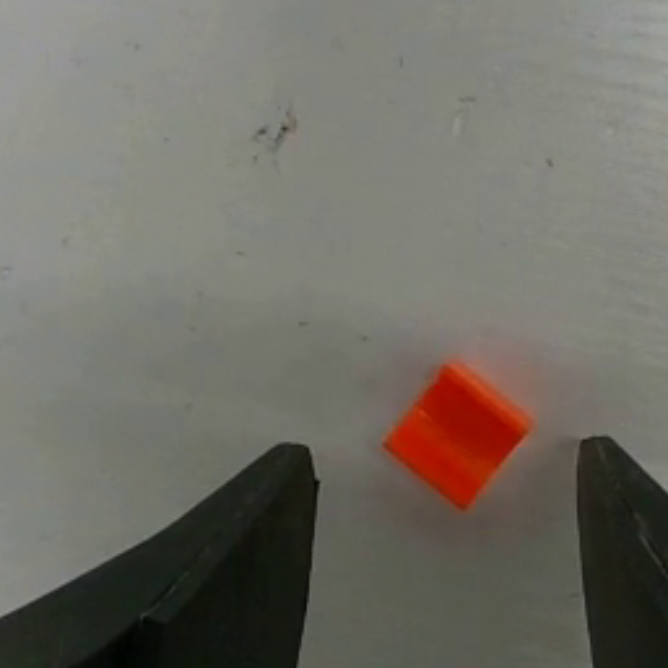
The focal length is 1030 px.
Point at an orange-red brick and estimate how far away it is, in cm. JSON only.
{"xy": [458, 437], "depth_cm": 15.4}
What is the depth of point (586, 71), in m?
0.15
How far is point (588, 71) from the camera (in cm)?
15.3
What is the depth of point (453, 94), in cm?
15.6
